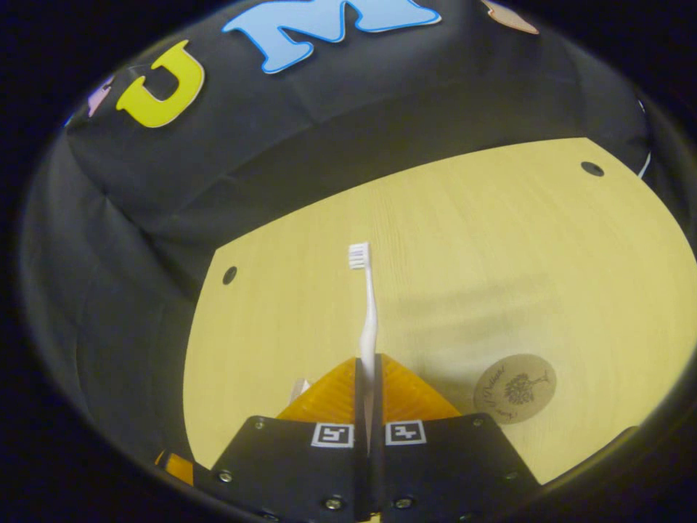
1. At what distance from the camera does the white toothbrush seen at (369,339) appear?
15.1 centimeters or so.
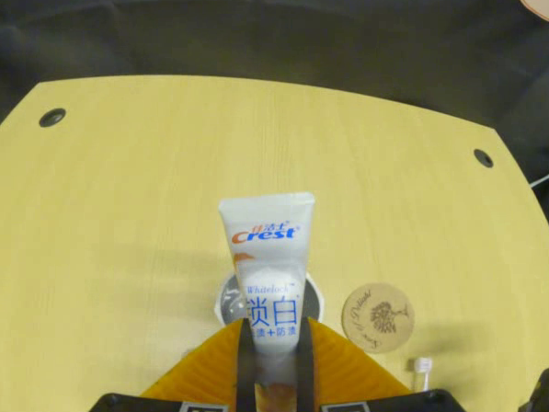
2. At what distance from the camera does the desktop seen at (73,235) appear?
29.1 centimeters or so.
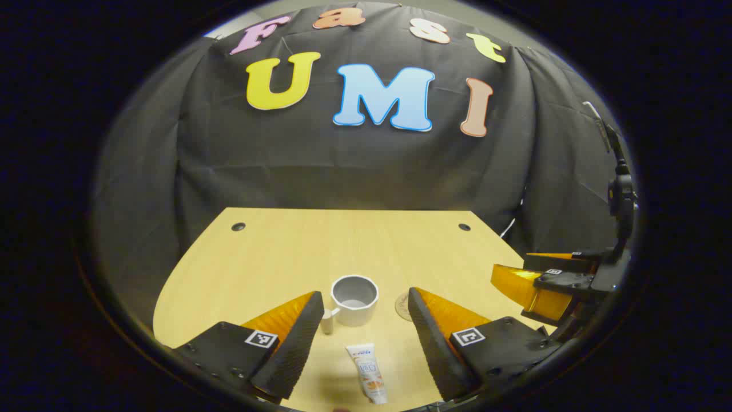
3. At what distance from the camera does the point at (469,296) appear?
32.8 centimeters or so.
